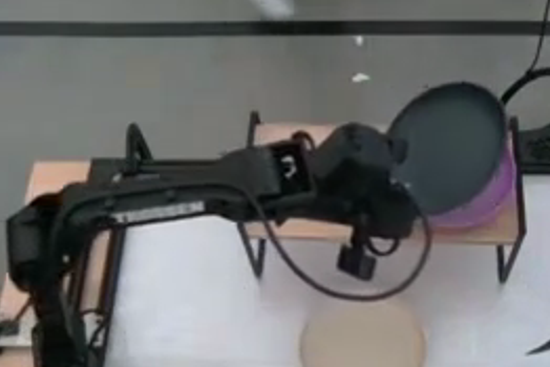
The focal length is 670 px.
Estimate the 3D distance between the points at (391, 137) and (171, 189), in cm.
26.7
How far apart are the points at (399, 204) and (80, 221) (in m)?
0.338
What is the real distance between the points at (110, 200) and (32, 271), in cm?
10.9
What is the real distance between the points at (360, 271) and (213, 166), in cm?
23.0
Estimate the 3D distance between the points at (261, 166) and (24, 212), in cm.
26.2
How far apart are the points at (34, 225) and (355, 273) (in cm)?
36.4
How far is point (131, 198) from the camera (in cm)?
67.6
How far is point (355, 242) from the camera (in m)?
0.841
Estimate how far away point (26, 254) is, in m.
0.688
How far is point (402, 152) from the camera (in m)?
0.798
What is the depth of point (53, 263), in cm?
68.0
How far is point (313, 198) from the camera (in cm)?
70.5
